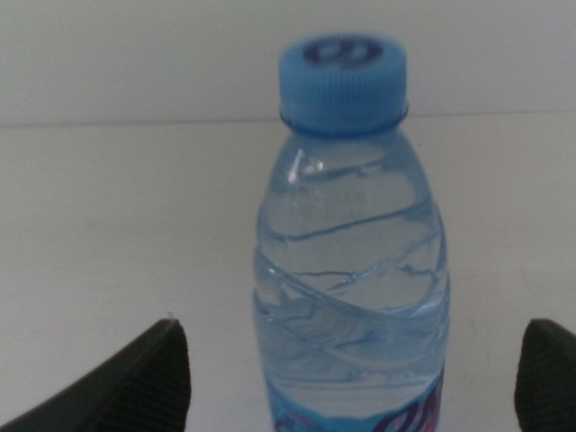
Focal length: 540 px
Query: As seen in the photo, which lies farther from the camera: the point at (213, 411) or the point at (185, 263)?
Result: point at (185, 263)
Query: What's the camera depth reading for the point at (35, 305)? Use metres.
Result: 0.31
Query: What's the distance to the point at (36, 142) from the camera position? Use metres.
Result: 0.47
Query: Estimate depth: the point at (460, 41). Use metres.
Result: 0.42
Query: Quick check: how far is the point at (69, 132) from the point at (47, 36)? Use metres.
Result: 0.08
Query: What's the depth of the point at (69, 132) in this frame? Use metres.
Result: 0.48
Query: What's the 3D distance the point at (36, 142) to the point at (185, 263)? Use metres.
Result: 0.22
